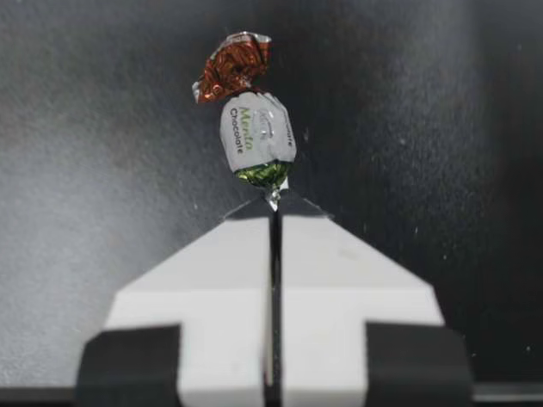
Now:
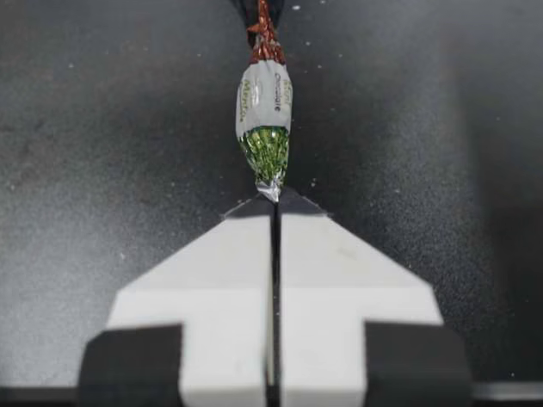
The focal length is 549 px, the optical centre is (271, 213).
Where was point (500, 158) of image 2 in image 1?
[520, 97]
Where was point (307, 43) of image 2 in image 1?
out of view
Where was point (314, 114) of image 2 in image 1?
[304, 49]
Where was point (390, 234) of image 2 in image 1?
[394, 193]
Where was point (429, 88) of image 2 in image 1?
[439, 11]
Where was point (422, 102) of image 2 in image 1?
[430, 30]
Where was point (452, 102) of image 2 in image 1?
[466, 29]
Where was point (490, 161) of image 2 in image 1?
[508, 101]
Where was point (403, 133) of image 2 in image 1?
[408, 70]
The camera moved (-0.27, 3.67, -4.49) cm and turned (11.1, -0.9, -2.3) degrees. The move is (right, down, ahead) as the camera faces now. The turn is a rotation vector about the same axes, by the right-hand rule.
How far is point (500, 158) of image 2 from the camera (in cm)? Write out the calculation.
Same point in image 1: (520, 97)
Lens distortion: small
Without the rotation = (520, 97) rotated by (-11.1, 0.9, 2.3) degrees = (528, 215)
Parallax in y = 215 - 158 = 57 px
Pixels from centre = 215 - 213 = 2 px
Depth = (focal length * move down - pixels from centre * move ahead) / parallax = (549 * 3.67 - 2 * (-4.49)) / 57 = (2014.83 - (-8.98)) / 57 = 2023.81 / 57 = 35.5 cm
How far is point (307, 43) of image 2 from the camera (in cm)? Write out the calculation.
Same point in image 1: out of view, so can't triangulate
Depth by eye ≈ 40.7 cm
